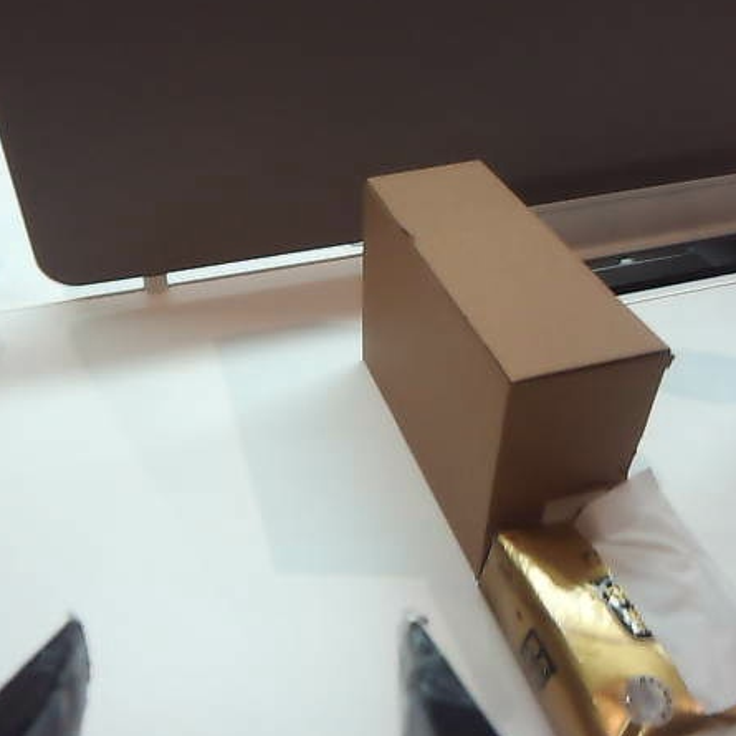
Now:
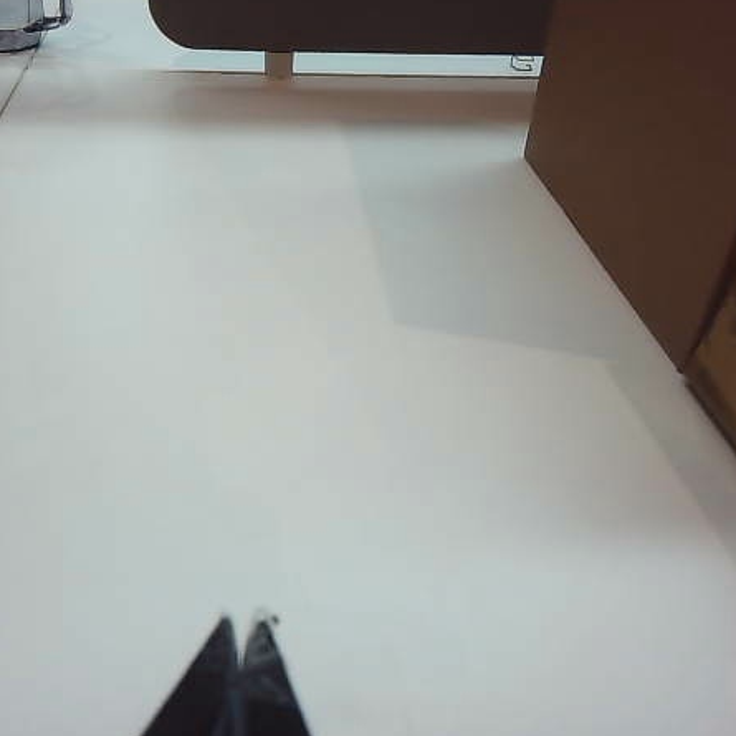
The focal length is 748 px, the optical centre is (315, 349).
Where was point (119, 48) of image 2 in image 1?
[12, 277]
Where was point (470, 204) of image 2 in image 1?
[324, 423]
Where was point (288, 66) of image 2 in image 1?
[164, 282]
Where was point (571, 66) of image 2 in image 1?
[381, 318]
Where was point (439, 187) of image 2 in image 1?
[299, 409]
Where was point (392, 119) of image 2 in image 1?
[256, 330]
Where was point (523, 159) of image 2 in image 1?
[362, 362]
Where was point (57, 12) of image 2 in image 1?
out of view
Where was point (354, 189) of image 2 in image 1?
[233, 424]
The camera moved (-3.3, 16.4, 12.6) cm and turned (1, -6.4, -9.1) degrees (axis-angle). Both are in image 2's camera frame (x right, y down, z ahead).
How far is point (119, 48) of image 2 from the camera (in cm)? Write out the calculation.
Same point in image 1: (12, 277)
Lens distortion: small
Without the rotation = (12, 277) rotated by (-1, 6.4, 9.1) degrees = (119, 254)
Shift in y = 254 - 48 = 206 px
Pixels from centre = 254 - 349 = -95 px
Depth = (focal length × move down - pixels from centre × move ahead) / shift = (748 × 16.4 - (-95) × 12.6) / 206 = (12267.2 - (-1197)) / 206 = 13464.2 / 206 = 65.4 cm
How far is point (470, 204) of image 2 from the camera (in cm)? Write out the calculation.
Same point in image 1: (324, 423)
Lens distortion: small
Without the rotation = (324, 423) rotated by (-1, 6.4, 9.1) degrees = (395, 444)
Shift in y = 444 - 204 = 240 px
Pixels from centre = 444 - 349 = 95 px
Depth = (focal length × move down - pixels from centre × move ahead) / shift = (748 × 16.4 - 95 × 12.6) / 240 = (12267.2 - 1197) / 240 = 11070.2 / 240 = 46.1 cm
